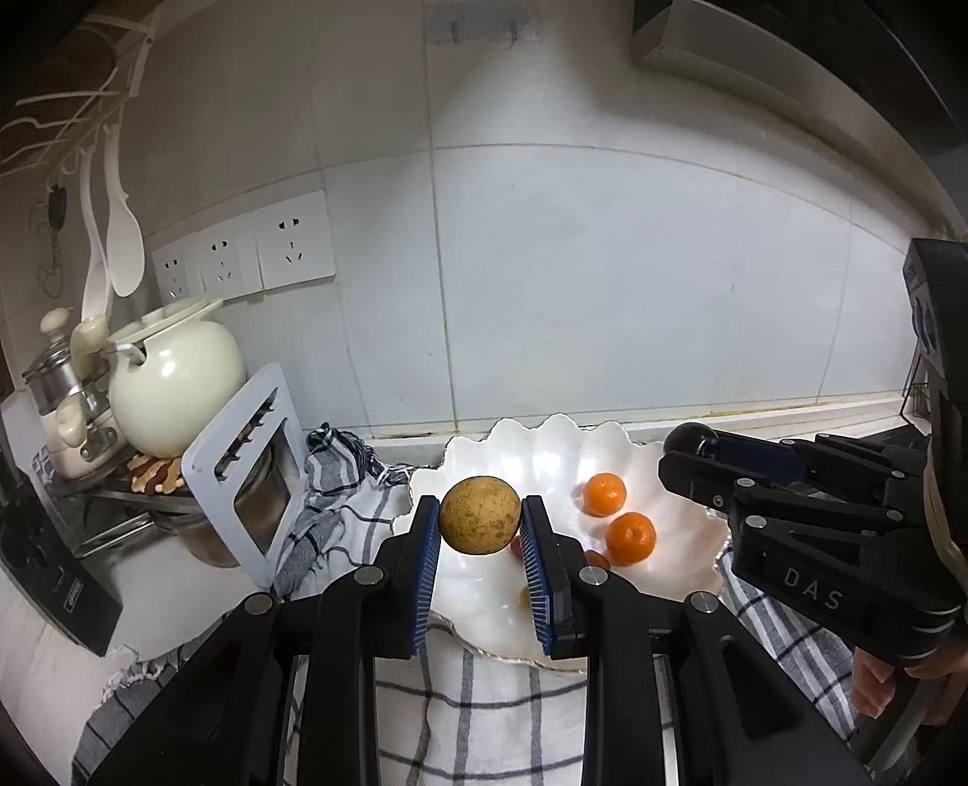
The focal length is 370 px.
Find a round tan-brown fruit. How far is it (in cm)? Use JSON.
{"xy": [480, 514], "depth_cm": 10.6}
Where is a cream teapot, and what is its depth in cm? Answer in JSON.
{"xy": [176, 378], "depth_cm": 23.7}
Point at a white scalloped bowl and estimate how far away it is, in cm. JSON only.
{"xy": [545, 448], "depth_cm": 40.4}
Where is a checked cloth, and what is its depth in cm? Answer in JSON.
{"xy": [472, 714], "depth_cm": 20.0}
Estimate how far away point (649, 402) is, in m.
0.425
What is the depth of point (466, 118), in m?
0.264
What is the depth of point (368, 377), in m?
0.399
